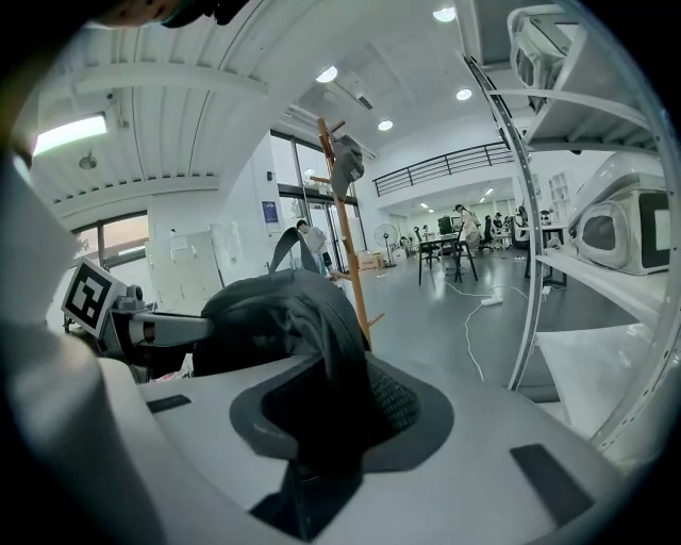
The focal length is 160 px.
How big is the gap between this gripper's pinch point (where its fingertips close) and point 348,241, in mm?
514

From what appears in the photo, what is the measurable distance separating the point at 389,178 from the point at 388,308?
5.570 m

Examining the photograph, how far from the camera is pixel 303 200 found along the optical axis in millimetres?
3853

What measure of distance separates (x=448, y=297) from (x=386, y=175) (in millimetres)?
5548

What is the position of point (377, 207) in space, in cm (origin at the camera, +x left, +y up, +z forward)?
(-137.1, 264.2, 606.8)

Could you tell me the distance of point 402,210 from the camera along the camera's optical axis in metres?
5.925

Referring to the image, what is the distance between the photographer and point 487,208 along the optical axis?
389.9 centimetres

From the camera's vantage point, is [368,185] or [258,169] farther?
[368,185]

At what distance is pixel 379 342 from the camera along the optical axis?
1.399 m

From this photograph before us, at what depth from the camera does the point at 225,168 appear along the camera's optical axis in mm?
1833

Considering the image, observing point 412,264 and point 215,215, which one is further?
point 412,264

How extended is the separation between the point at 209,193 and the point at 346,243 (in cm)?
294.4

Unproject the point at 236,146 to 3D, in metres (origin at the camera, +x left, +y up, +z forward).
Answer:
(1.328, 1.590, 1.481)

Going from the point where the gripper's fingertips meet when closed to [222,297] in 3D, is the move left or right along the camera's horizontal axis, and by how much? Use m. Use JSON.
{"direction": "left", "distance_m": 0.126}

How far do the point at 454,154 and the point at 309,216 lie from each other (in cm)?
522.0

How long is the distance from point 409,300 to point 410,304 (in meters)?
0.156

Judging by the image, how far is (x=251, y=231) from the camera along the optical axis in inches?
103.49

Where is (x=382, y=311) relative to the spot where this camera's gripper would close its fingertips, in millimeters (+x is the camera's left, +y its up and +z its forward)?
(-529, -450, 1941)

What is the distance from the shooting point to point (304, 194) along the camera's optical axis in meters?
3.880

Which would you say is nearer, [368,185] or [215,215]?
[215,215]

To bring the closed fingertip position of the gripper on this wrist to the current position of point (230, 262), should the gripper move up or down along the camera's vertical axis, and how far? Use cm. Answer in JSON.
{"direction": "up", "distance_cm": 21.0}

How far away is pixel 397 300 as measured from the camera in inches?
89.48

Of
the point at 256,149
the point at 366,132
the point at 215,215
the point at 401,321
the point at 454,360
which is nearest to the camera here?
the point at 454,360

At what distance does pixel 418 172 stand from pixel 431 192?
86.0 centimetres

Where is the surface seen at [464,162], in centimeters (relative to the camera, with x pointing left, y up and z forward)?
(-397.1, 362.5, 387.6)

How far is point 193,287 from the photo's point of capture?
1.622 meters

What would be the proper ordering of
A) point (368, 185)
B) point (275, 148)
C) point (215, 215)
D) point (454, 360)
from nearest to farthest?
point (454, 360), point (215, 215), point (275, 148), point (368, 185)
